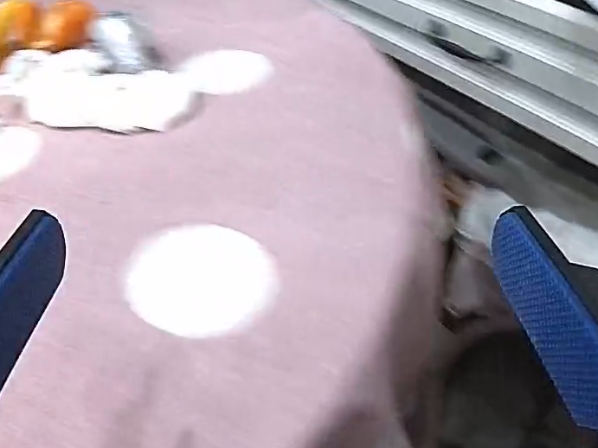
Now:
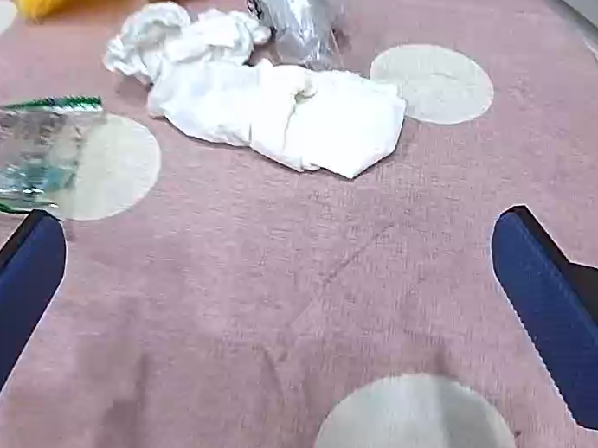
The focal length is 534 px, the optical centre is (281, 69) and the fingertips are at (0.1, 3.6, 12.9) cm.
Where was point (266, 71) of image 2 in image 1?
[100, 78]
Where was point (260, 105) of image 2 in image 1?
[96, 99]
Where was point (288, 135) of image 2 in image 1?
[116, 113]
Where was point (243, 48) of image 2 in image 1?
[88, 69]
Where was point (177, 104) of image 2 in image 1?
[43, 106]
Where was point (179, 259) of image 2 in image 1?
[50, 192]
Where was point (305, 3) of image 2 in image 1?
[125, 32]
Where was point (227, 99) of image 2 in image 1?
[75, 98]
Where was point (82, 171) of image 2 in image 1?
out of view
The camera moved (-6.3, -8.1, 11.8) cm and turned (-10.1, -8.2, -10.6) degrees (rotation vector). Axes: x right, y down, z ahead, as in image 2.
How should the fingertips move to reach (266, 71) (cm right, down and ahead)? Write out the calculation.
Match in image 1: (100, 78)
Lens distortion: small
With the camera's turn undone = (100, 78) rotated by (10.1, 8.2, 10.6) degrees = (189, -41)
Shift in y = -41 - 71 = -112 px
Pixels from centre = -41 - 69 = -110 px
Depth = (focal length · move down - pixels from centre · move ahead) / shift = (534 · (-8.1) - (-110) · 11.8) / (-112) = (-4325.4 - (-1298)) / (-112) = -3027.4 / (-112) = 27.0 cm
Right of the camera = (x - centre x) · depth / focal length = (266 - 281) · 27.0 / 534 = -0.8 cm
Down from the camera = (y - centre y) · depth / focal length = (71 - 69) · 27.0 / 534 = 0.1 cm
From the fingertips = (right, down, depth) - fingertips = (-0.8, 0.1, 27.0) - (0.1, 3.6, 12.9) = (-0.9, -3.5, 14.1) cm
Between the fingers? no
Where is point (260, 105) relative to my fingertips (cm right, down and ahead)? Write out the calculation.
Match in image 1: (96, 99)
Lens distortion: small
With the camera's turn undone = (96, 99) rotated by (10.1, 8.2, 10.6) degrees = (183, -21)
Shift in y = -21 - 105 = -126 px
Pixels from centre = -21 - 69 = -90 px
Depth = (focal length · move down - pixels from centre · move ahead) / shift = (534 · (-8.1) - (-90) · 11.8) / (-126) = (-4325.4 - (-1062)) / (-126) = -3263.4 / (-126) = 25.9 cm
Right of the camera = (x - centre x) · depth / focal length = (260 - 281) · 25.9 / 534 = -1.0 cm
Down from the camera = (y - centre y) · depth / focal length = (105 - 69) · 25.9 / 534 = 1.7 cm
From the fingertips = (right, down, depth) - fingertips = (-1.0, 1.7, 25.9) - (0.1, 3.6, 12.9) = (-1.1, -1.9, 13.0) cm
Between the fingers? no
